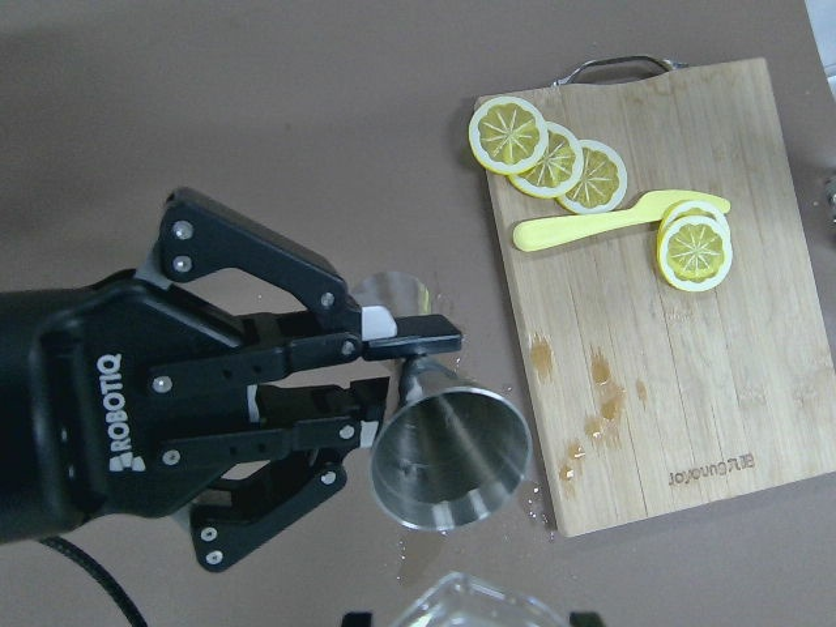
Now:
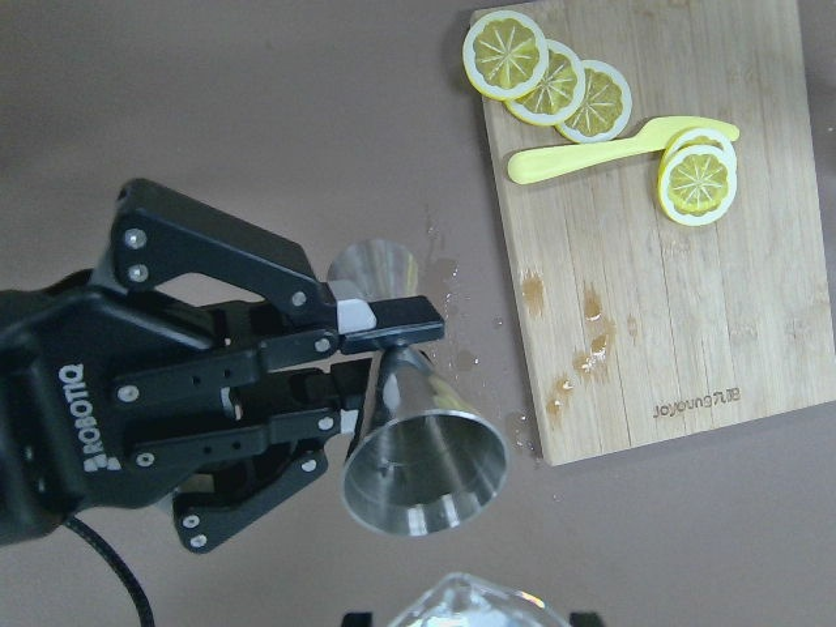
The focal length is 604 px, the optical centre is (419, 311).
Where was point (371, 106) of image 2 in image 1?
[383, 181]
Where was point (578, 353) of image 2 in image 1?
[588, 418]
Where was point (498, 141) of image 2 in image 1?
[503, 212]
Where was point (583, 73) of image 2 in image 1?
[580, 151]
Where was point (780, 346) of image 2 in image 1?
[789, 412]
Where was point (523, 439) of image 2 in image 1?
[536, 510]
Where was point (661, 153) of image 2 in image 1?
[658, 223]
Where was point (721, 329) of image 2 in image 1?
[729, 394]
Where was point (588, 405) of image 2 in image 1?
[601, 472]
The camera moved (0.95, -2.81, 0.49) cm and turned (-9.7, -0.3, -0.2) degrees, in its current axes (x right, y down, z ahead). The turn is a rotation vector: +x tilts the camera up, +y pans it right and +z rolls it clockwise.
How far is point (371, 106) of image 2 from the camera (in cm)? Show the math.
Match in image 1: (383, 181)
Lens distortion: small
With the camera's turn undone = (383, 181) rotated by (9.7, 0.3, 0.2) degrees = (385, 69)
Disparity in y = 69 - 106 = -37 px
Pixels from centre = 69 - 311 = -242 px
Depth = (focal length * move down - pixels from centre * move ahead) / disparity = (604 * (-2.81) - (-242) * 0.49) / (-37) = (-1697.24 - (-118.58)) / (-37) = -1578.66 / (-37) = 42.7 cm
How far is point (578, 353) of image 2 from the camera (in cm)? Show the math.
Match in image 1: (588, 418)
Lens distortion: small
With the camera's turn undone = (588, 418) rotated by (9.7, 0.3, 0.2) degrees = (589, 315)
Disparity in y = 315 - 353 = -38 px
Pixels from centre = 315 - 311 = 4 px
Depth = (focal length * move down - pixels from centre * move ahead) / disparity = (604 * (-2.81) - 4 * 0.49) / (-38) = (-1697.24 - 1.96) / (-38) = -1699.2 / (-38) = 44.7 cm
